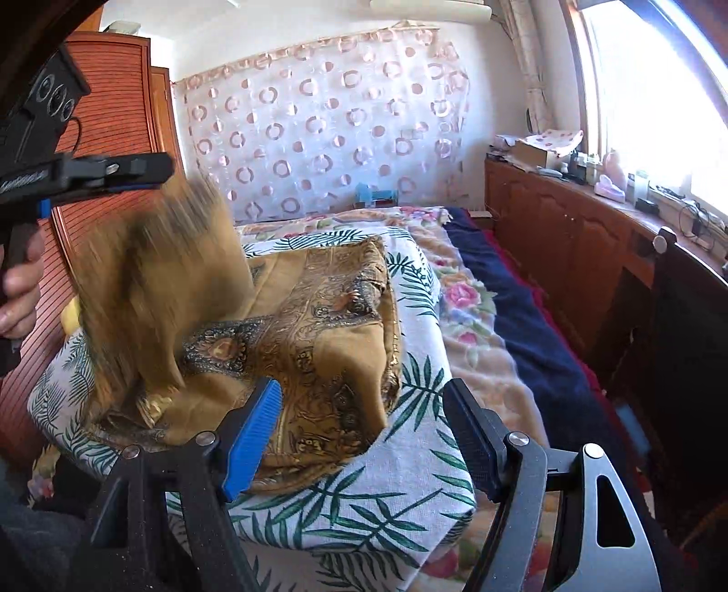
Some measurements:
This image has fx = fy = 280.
Prompt: Depth reading at the point at column 462, row 126, in m? A rough figure will do. Format: JSON
Response: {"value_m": 1.7}

Prompt: How far away from the viewer does the point at column 381, row 134 sit, in m? A rough figure will do. Format: JSON
Response: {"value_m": 1.8}

Prompt: From this vantage point, how far off is the point at column 312, row 86, in m? A rough figure will do. Format: JSON
Response: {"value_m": 1.5}

Prompt: Checking: how far is the point at column 496, row 252 from my camera right now, in m? A rough figure will do. Format: JSON
Response: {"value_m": 0.9}

Prompt: Of the point at column 328, row 76 and the point at column 461, row 177, which sits deeper in the scene? Format: JSON
Response: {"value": "point at column 461, row 177"}

